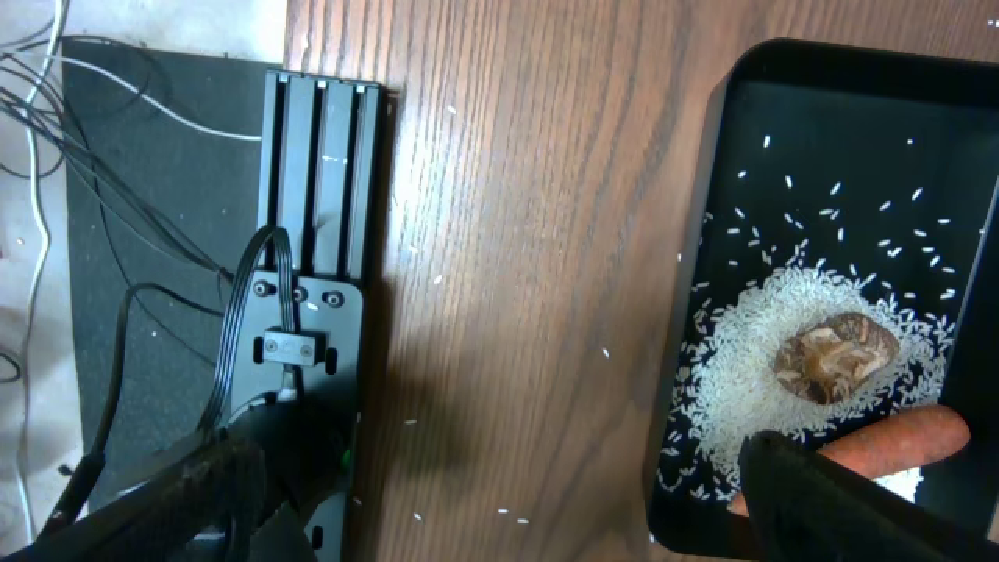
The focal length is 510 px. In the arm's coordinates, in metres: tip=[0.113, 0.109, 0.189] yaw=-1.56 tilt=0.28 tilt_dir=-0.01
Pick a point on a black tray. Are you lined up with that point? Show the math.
Black tray: at (879, 119)
Where the gripper would land: (499, 279)
Offset right in the picture ≈ 0.205 m
Offset up in the picture ≈ 0.093 m
Picture right, in the arm's axes = (cos(yaw), sin(yaw)) = (cos(-1.56), sin(-1.56)) = (0.011, -1.000)
Picture up, in the arm's axes = (-sin(yaw), cos(yaw)) = (1.000, 0.011)
Move = offset right * picture right + offset up * picture up = 0.205 * (0.011, -1.000) + 0.093 * (1.000, 0.011) = (0.095, -0.204) m
Target = tip + move = (0.113, 0.109) + (0.095, -0.204) = (0.208, -0.095) m
Distance to move = sqrt(0.095^2 + (-0.204)^2) = 0.225 m
Lined up (within 0.02 m)? 0.225 >= 0.02, so no
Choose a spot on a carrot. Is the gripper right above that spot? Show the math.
Carrot: at (921, 436)
Where the gripper would land: (499, 279)
Offset right in the picture ≈ 0.234 m
Offset up in the picture ≈ -0.079 m
Picture right, in the arm's axes = (cos(yaw), sin(yaw)) = (cos(-1.56), sin(-1.56)) = (0.011, -1.000)
Picture up, in the arm's axes = (-sin(yaw), cos(yaw)) = (1.000, 0.011)
Move = offset right * picture right + offset up * picture up = 0.234 * (0.011, -1.000) + (-0.079) * (1.000, 0.011) = (-0.076, -0.235) m
Target = tip + move = (0.113, 0.109) + (-0.076, -0.235) = (0.037, -0.126) m
Distance to move = sqrt((-0.076)^2 + (-0.235)^2) = 0.247 m
Lined up (within 0.02 m)? 0.247 >= 0.02, so no
